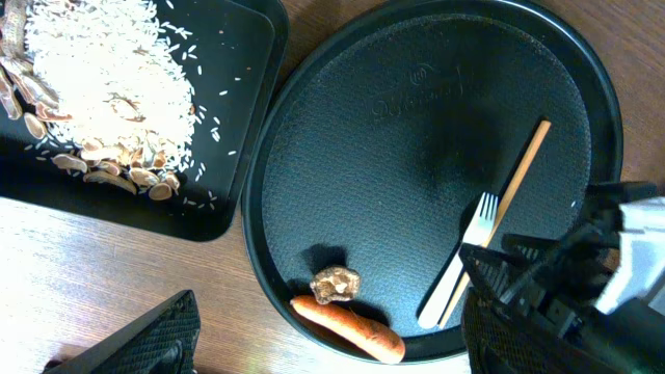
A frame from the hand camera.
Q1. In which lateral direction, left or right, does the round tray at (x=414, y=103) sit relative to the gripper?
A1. Right.

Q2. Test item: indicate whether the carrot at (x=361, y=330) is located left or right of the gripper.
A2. Right.

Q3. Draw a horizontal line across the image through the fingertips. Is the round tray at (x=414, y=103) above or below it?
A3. Above.

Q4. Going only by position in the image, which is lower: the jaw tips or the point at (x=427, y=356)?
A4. The point at (x=427, y=356).

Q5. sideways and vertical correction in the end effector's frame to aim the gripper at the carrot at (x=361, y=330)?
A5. Right: 2.8 cm; down: 20.1 cm.

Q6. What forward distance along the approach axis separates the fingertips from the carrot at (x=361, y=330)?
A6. 16.5 cm.

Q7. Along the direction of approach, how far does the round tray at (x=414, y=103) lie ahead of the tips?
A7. 22.4 cm.

